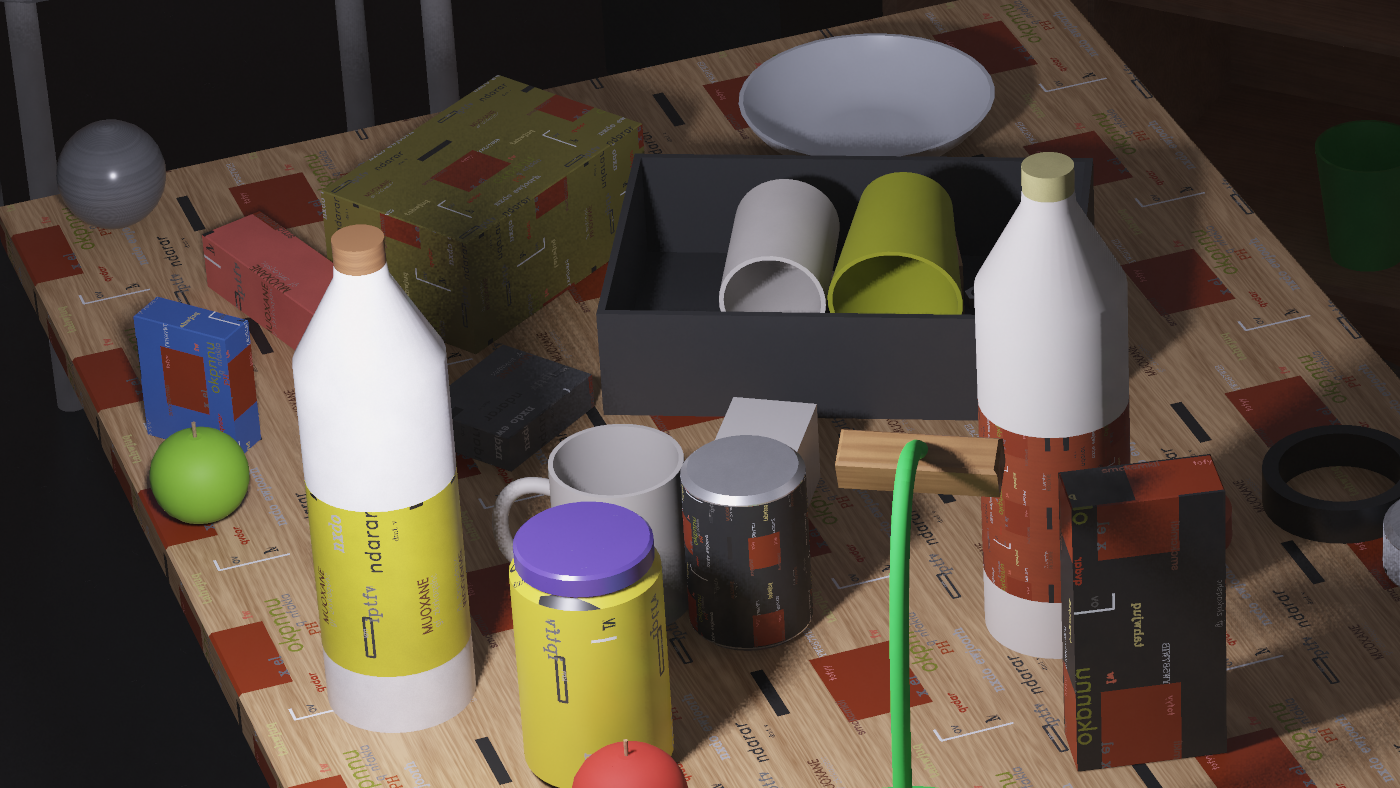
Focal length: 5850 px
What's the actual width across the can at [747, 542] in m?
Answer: 0.07
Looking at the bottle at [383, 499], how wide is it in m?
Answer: 0.09
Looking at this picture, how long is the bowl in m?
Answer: 0.17
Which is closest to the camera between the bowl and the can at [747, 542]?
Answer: can
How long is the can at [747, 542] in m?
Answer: 0.13
